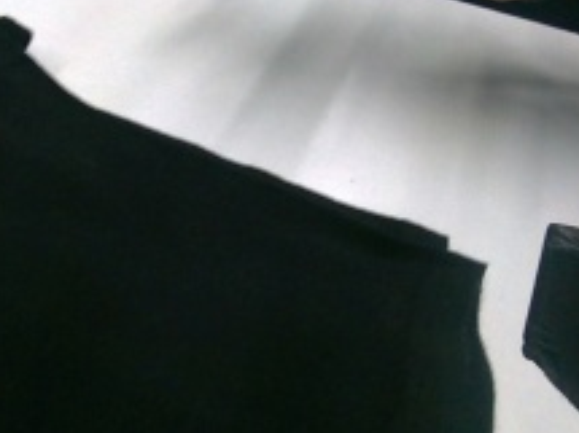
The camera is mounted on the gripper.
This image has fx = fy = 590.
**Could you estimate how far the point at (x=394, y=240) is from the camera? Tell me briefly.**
It's 24.6 cm away.

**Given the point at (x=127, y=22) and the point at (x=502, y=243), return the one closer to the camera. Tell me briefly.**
The point at (x=502, y=243) is in front.

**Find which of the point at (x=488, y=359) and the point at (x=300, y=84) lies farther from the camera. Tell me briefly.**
Looks like the point at (x=300, y=84).

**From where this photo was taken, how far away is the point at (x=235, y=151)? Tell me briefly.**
It's 27.2 cm away.

